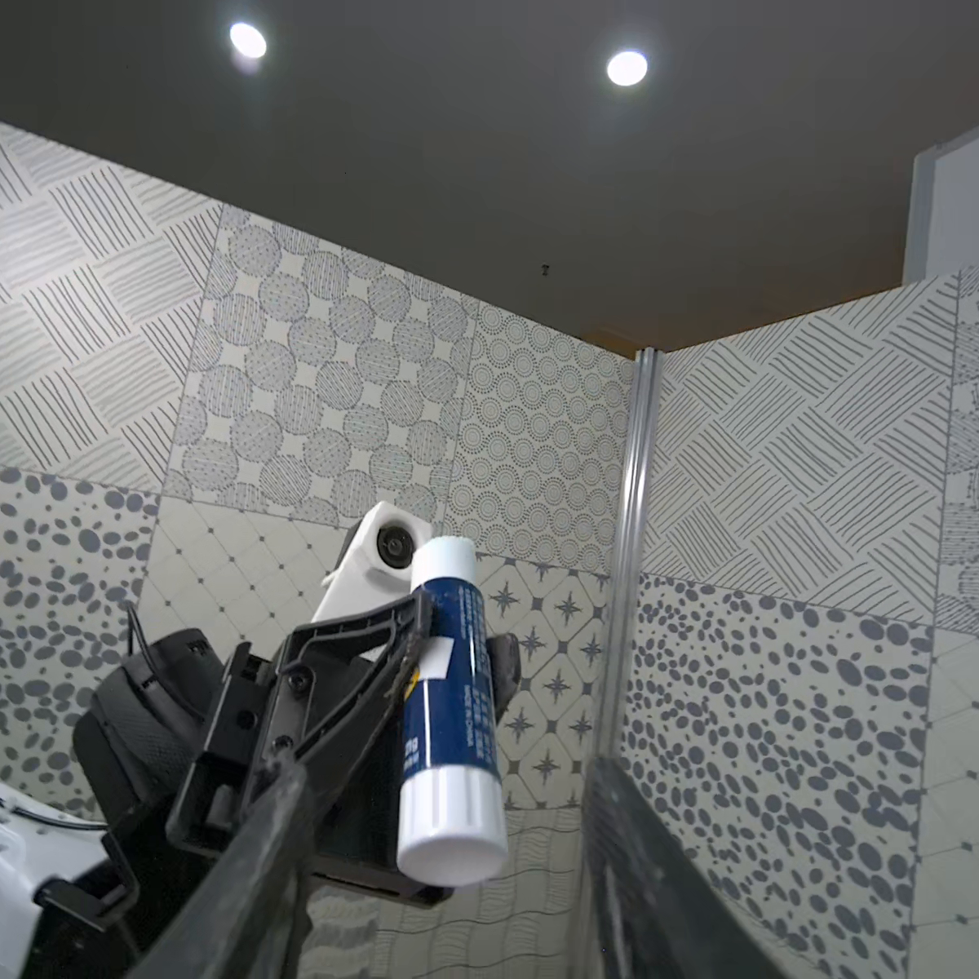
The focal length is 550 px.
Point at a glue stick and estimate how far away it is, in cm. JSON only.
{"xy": [452, 844], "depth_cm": 11.9}
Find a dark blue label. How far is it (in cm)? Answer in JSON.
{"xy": [446, 705], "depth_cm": 13.8}
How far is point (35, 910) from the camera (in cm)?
22.7
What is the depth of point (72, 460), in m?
0.595
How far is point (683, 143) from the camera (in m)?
2.039
